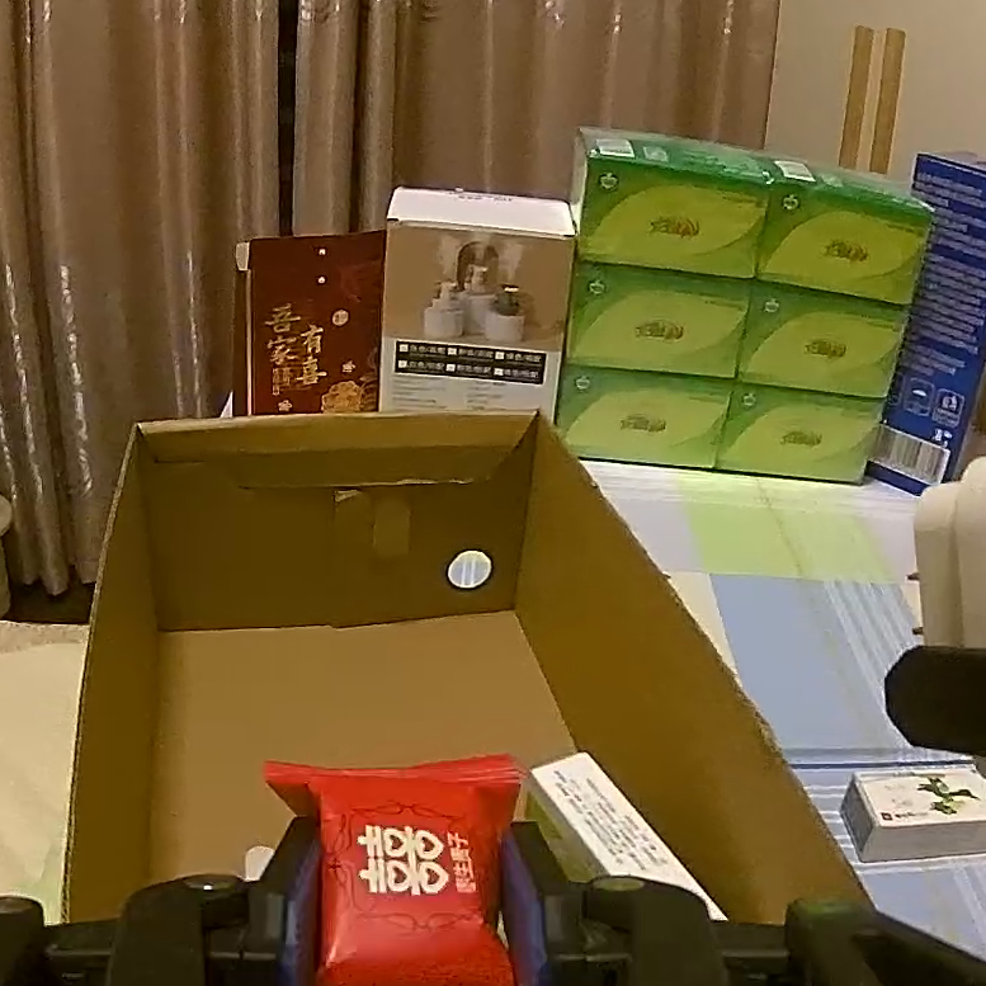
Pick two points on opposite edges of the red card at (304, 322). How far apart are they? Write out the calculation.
Actual span ≈ 10.1 cm
Edge pixels: (238, 321), (379, 325)
Apparent span = √((379 - 238)² + (325 - 321)²) = 141 px
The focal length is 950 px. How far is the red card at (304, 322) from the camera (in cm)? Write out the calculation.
Distance = focal length × actual span / apparent span = 950 × 10.1 / 141 = 68.0 cm
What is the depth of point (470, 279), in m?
0.637
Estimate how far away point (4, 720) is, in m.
0.839
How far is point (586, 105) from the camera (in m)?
1.392
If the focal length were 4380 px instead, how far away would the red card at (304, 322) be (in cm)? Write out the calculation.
Distance = focal length × actual span / apparent span = 4380 × 10.1 / 141 = 313.7 cm
